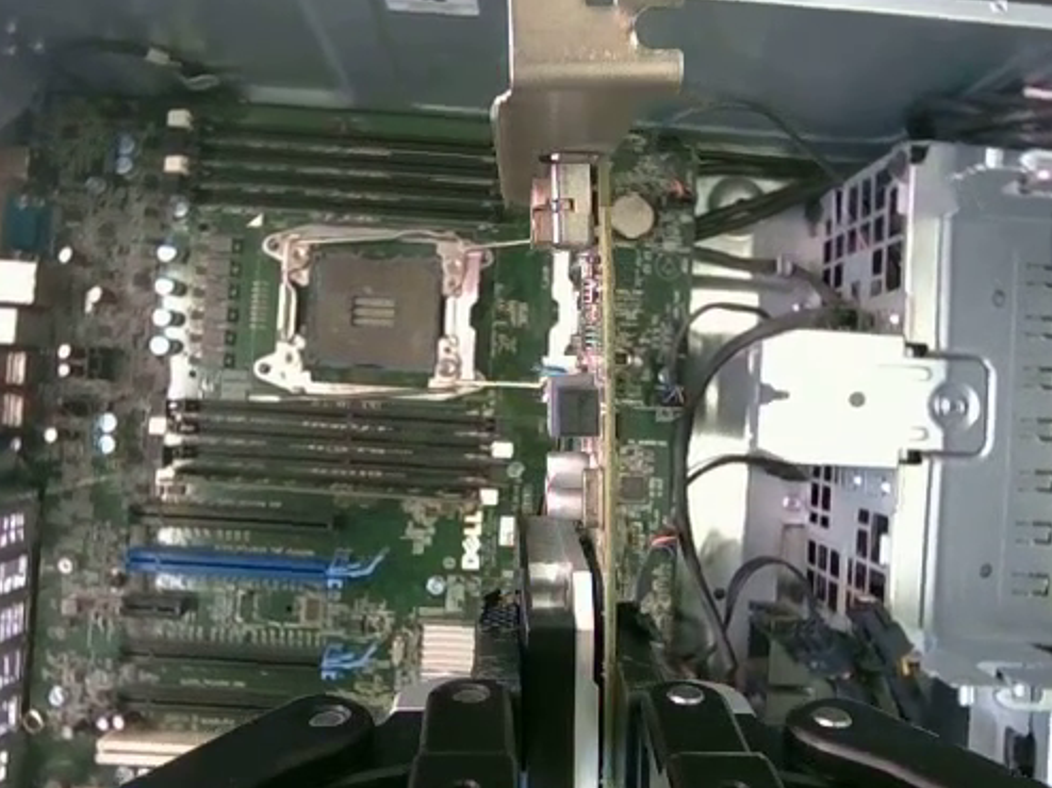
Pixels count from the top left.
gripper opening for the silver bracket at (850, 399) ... 4.8 centimetres
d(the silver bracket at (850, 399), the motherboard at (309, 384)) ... 22.7 centimetres
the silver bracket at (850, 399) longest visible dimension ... 8.6 centimetres
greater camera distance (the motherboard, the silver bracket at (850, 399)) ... the motherboard
